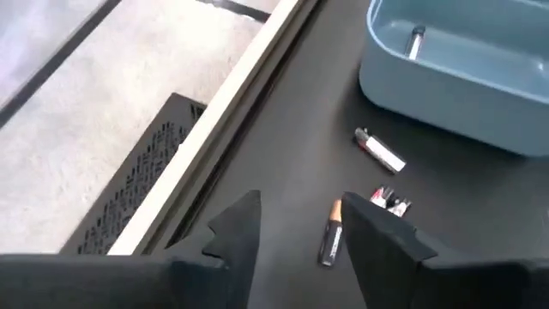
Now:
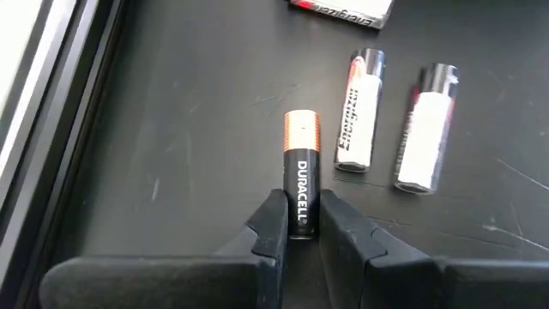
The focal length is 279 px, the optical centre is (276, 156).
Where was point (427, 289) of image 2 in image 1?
on the gripper
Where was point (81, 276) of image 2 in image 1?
on the gripper
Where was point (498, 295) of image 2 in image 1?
on the gripper
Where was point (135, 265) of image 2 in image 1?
on the gripper
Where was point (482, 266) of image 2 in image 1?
on the gripper
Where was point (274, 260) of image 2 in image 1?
on the gripper
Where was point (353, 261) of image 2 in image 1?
on the gripper
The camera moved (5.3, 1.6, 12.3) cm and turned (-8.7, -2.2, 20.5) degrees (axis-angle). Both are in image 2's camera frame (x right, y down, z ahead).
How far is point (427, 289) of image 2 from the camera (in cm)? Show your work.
Match in image 1: it moves with the camera, so can't triangulate
Depth by eye ~ 4.0 cm
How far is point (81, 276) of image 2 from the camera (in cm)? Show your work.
Match in image 1: it moves with the camera, so can't triangulate
Depth by eye ~ 3.5 cm
